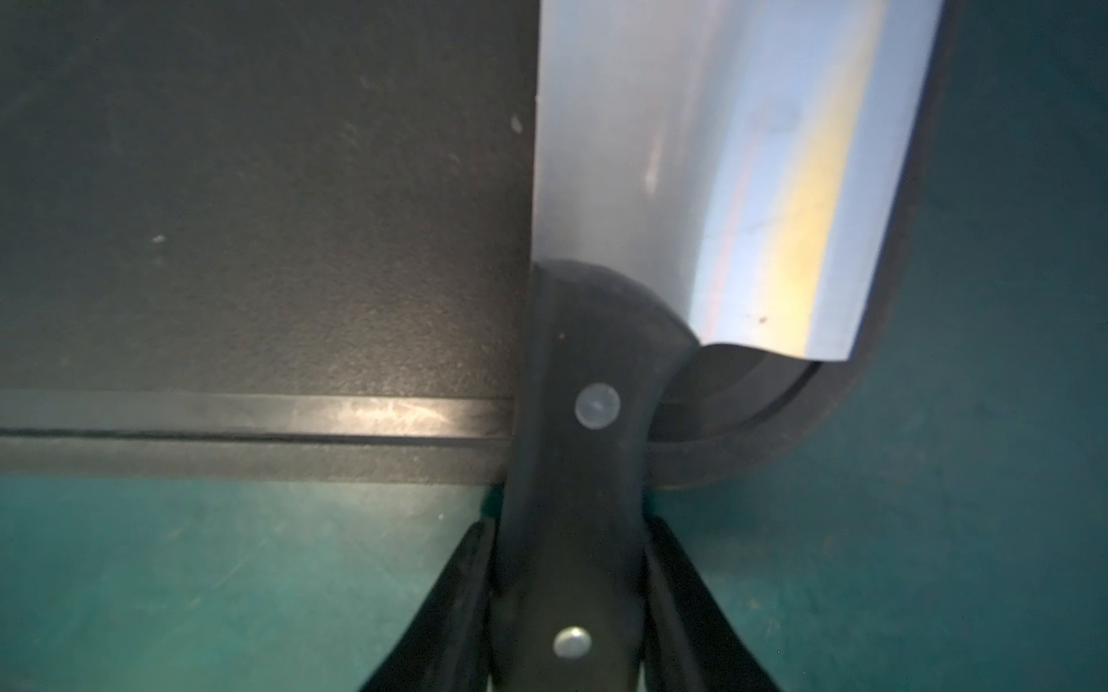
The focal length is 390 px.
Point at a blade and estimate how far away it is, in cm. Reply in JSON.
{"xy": [729, 116], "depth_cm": 6.9}
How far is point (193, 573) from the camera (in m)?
0.10
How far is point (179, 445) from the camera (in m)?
0.09
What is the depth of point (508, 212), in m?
0.08
